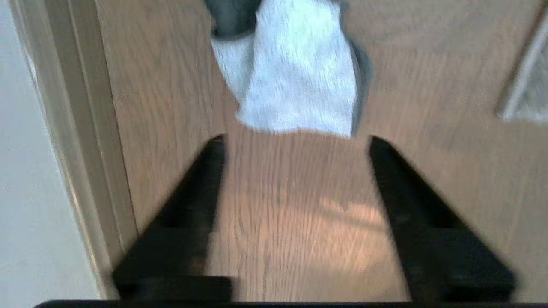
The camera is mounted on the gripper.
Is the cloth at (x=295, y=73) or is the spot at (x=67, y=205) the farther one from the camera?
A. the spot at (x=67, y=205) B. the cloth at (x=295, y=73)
A
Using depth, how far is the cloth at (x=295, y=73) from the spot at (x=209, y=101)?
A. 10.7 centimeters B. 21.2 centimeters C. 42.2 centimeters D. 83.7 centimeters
A
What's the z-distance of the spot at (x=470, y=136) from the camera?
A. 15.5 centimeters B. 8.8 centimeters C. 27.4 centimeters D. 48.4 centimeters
C
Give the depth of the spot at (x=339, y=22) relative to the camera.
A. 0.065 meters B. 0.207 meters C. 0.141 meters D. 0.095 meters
B
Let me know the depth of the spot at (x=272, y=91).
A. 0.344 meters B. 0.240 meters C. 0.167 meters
B
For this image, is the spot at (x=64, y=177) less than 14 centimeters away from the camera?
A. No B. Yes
A
